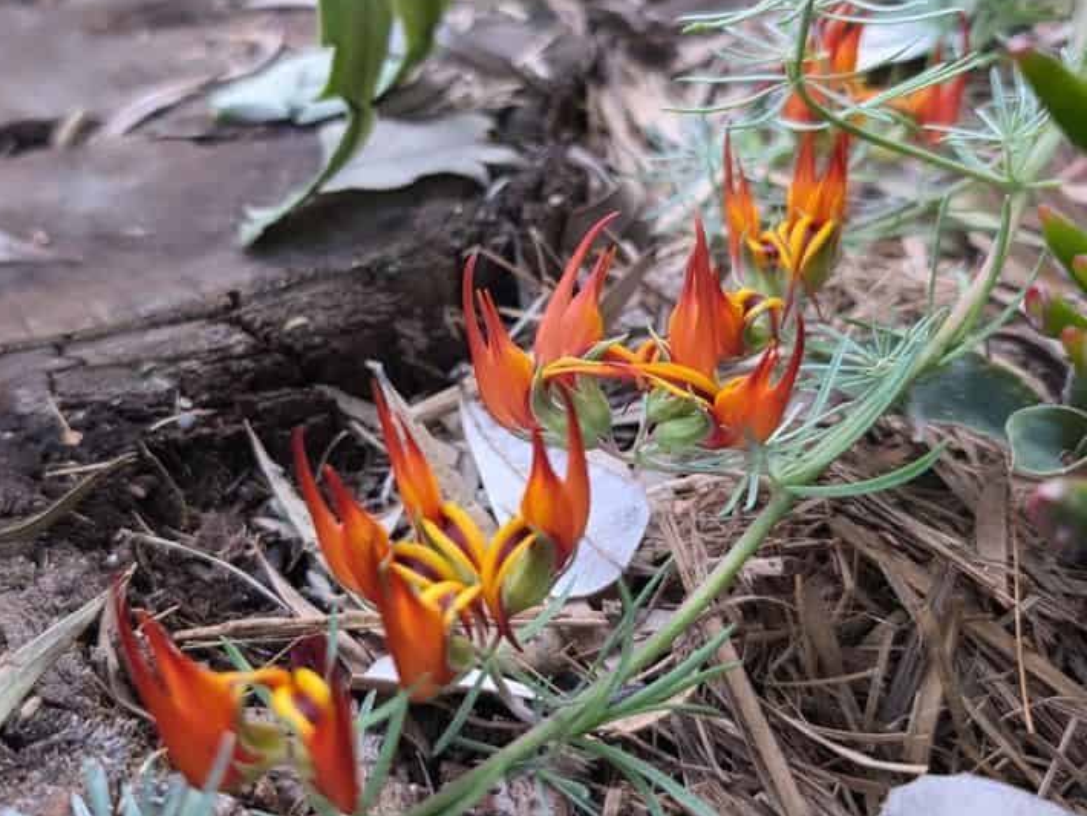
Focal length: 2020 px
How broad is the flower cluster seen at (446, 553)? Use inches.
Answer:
1.8 inches.
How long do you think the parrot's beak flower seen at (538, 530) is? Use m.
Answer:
0.039 metres.
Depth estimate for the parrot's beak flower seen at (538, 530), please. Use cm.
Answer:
31.8 centimetres.
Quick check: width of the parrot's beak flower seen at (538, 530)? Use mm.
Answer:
11 millimetres.
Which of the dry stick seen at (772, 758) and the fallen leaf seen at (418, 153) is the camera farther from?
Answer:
The fallen leaf.
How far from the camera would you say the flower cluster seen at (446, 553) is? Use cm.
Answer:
32.1 centimetres.
